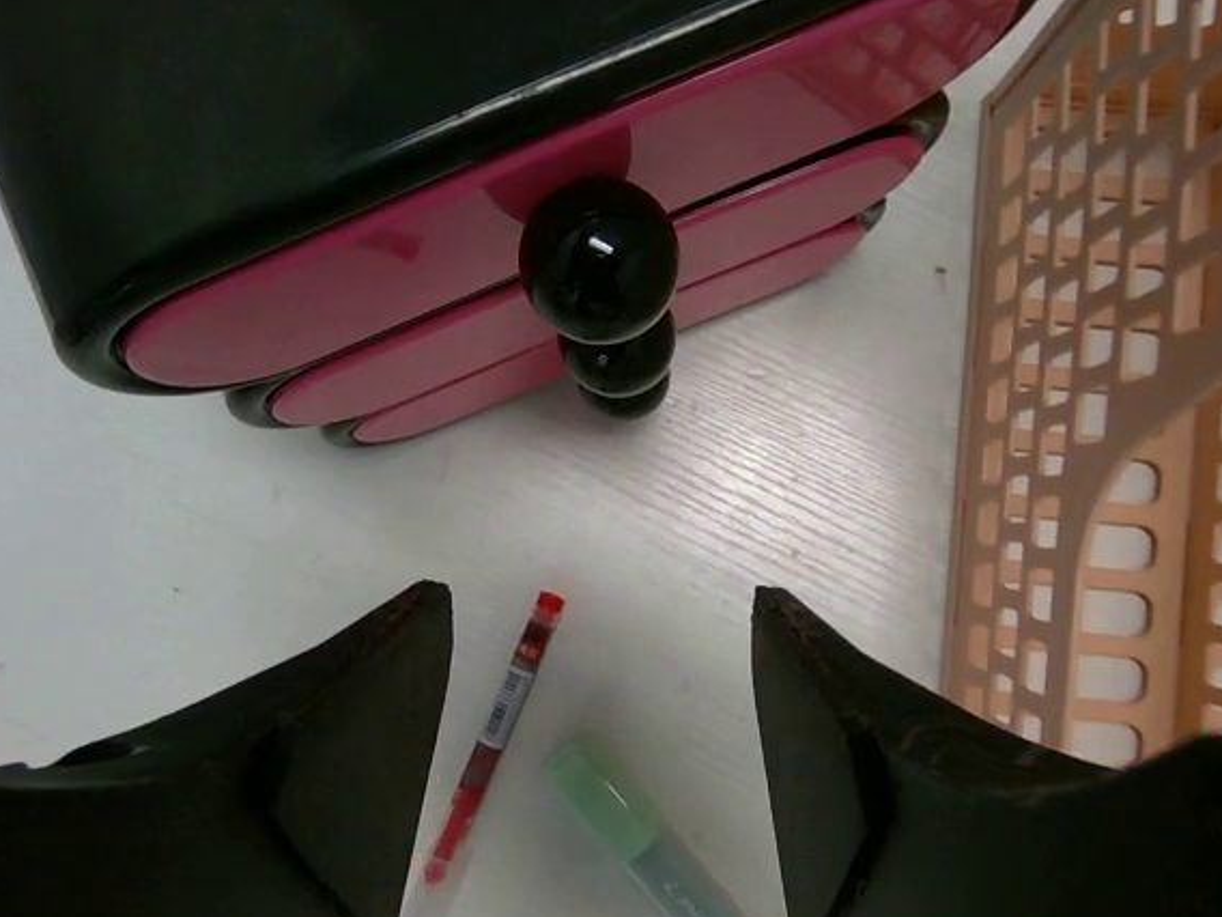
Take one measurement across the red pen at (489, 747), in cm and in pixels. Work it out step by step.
True span: about 11.6 cm
Edge pixels: (431, 885), (555, 594)
Span in pixels = sqrt((555 - 431)^2 + (885 - 594)^2) = 316 px
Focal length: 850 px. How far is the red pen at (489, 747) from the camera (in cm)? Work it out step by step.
Depth = focal length * true span / span in pixels = 850 * 11.6 / 316 = 31.2 cm
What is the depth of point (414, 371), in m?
0.221
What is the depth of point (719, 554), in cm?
30.9
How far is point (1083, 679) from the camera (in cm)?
30.1
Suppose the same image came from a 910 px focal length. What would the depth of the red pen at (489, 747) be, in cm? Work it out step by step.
Depth = focal length * true span / span in pixels = 910 * 11.6 / 316 = 33.4 cm
